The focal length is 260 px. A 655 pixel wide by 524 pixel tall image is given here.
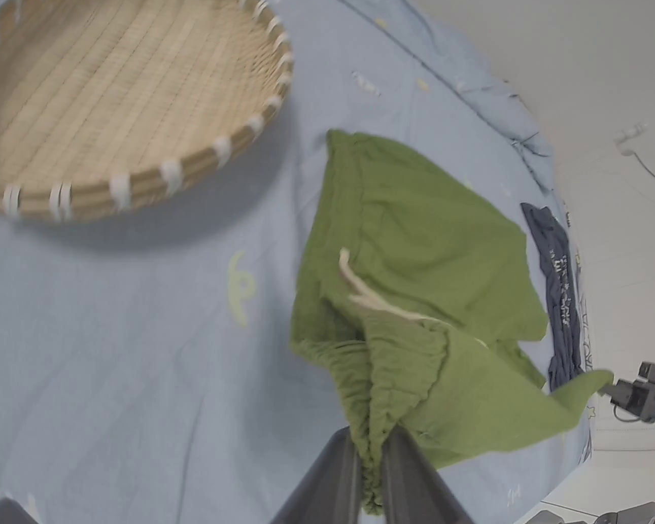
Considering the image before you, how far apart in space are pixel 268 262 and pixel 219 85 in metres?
0.172

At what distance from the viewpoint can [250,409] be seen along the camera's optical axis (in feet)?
0.542

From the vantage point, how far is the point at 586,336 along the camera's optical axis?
2.180ft

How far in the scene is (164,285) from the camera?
0.166 meters

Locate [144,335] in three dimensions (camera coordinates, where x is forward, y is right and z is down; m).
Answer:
(0.150, -0.120, 0.043)

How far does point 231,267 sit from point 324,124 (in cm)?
19.5

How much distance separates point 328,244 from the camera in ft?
0.739

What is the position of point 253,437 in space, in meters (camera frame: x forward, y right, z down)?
(0.159, -0.056, 0.121)

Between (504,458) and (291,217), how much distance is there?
458 millimetres

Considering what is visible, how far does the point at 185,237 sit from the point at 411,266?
0.202 m

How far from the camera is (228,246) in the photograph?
196 mm

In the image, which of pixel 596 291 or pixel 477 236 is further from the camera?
pixel 596 291

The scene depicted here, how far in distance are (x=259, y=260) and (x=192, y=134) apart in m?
0.118

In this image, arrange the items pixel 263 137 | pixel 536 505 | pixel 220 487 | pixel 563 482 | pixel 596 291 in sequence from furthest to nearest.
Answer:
1. pixel 596 291
2. pixel 563 482
3. pixel 536 505
4. pixel 263 137
5. pixel 220 487

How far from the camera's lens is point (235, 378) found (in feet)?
0.553

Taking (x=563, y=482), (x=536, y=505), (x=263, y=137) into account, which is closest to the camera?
(x=263, y=137)

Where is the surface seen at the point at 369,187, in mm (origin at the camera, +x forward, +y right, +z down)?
(263, 41, -76)

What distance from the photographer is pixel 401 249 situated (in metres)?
0.253

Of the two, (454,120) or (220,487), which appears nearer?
(220,487)

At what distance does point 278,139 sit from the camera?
247 mm

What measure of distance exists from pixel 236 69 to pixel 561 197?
4.717 feet

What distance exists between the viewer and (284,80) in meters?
0.172

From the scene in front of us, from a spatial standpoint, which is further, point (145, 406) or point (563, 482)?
point (563, 482)
